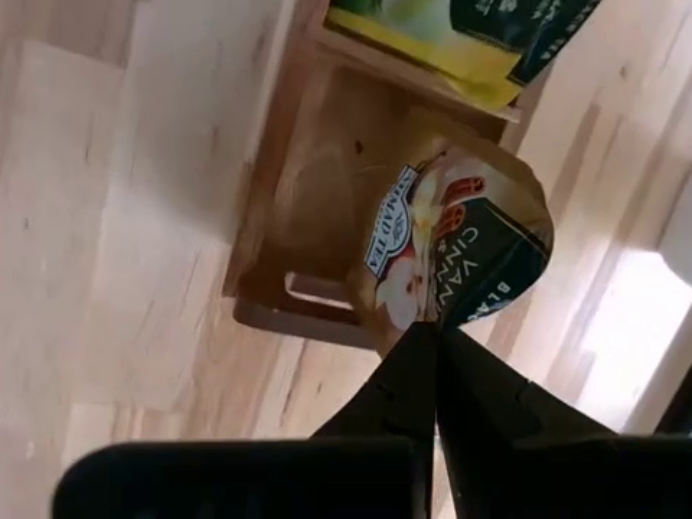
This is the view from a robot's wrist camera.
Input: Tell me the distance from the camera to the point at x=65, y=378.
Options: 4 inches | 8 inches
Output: 8 inches
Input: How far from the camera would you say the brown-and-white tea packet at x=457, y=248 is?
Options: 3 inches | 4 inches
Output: 4 inches
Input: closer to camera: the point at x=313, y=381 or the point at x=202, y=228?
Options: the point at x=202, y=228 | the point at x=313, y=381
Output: the point at x=202, y=228
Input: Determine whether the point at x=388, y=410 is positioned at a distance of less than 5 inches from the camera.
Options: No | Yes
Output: Yes
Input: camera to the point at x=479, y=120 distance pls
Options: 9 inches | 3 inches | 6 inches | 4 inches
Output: 6 inches
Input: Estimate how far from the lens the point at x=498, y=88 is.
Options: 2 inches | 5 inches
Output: 5 inches
